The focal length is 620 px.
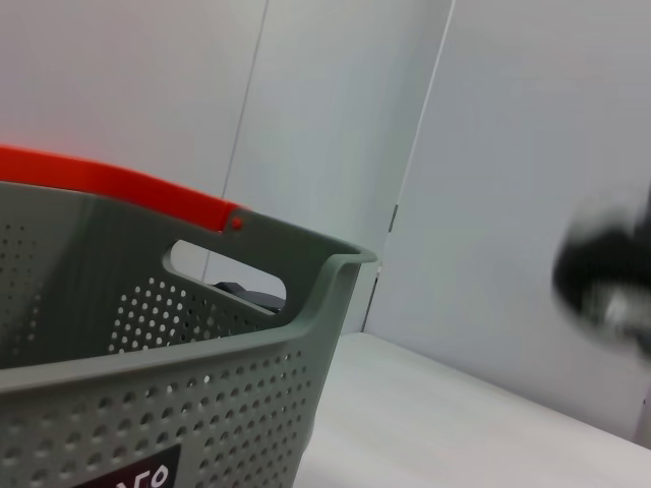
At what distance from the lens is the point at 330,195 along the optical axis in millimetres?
780

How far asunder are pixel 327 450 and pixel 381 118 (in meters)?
0.475

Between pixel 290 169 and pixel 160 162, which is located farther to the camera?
pixel 290 169

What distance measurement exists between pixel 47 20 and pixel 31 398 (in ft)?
1.066

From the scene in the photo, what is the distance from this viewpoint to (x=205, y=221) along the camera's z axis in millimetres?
445

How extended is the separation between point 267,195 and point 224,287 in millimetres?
195

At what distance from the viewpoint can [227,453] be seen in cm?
28.2

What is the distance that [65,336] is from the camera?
1.547ft

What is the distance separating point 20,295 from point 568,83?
71.7 cm

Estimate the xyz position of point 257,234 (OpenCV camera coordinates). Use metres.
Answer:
(-0.041, -0.010, 0.422)

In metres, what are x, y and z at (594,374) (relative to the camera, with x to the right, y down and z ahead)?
(0.358, 0.165, 0.813)

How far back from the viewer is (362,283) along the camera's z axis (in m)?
0.925

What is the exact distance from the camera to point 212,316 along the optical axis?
43.8cm

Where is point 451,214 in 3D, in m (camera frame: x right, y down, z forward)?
(0.193, -0.050, 0.903)

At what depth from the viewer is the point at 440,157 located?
911 millimetres

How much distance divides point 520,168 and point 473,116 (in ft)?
0.333

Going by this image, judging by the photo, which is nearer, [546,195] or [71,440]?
[71,440]

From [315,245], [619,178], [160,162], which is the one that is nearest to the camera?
[315,245]

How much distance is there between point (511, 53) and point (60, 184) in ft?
2.164

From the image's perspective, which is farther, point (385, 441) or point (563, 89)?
point (563, 89)

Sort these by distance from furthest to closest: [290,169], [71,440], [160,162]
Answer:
[290,169] → [160,162] → [71,440]

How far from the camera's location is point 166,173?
543 mm

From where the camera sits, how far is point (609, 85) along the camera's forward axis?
2.668 ft
